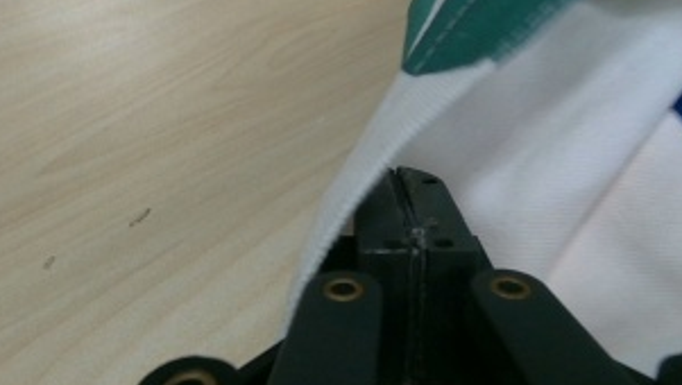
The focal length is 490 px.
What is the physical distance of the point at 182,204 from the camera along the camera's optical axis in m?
0.190

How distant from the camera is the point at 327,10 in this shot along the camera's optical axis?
0.764 ft

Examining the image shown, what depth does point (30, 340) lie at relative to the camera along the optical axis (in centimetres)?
16.9

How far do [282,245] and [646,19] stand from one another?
0.134 meters

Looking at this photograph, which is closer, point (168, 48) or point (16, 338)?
point (16, 338)

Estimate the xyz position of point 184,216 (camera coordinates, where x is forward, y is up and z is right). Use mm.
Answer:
(188, -9, -59)

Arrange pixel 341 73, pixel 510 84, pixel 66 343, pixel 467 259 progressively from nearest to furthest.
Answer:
1. pixel 467 259
2. pixel 510 84
3. pixel 66 343
4. pixel 341 73

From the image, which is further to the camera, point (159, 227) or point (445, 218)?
point (159, 227)

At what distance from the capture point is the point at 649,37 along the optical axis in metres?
0.098

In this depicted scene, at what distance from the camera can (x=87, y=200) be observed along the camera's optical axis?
0.625 feet

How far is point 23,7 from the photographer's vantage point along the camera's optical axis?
22.9cm

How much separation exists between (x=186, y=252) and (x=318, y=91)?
86mm

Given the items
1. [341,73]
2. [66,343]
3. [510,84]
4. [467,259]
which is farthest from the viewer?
[341,73]

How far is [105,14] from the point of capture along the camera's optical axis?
229 mm

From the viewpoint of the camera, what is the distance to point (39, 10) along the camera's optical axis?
9.01 inches

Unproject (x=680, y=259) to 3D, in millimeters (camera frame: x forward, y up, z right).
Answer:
(98, -14, 69)

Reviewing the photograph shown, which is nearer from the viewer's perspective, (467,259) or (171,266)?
(467,259)

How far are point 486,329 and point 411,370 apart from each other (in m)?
0.020

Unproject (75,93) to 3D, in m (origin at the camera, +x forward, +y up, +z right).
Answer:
(0.210, 0.042, -0.112)

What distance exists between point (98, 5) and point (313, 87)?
11.2cm

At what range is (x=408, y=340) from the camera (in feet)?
0.266

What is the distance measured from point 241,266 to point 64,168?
0.082m

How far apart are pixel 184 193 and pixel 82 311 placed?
53 mm
